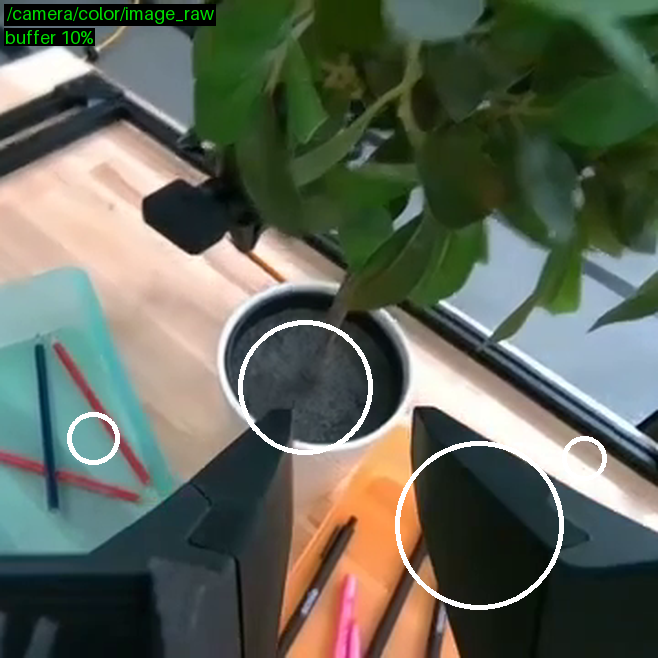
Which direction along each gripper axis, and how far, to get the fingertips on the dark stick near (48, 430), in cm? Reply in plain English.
22.0 cm left, 19.1 cm down and 32.6 cm forward, relative to the hand.
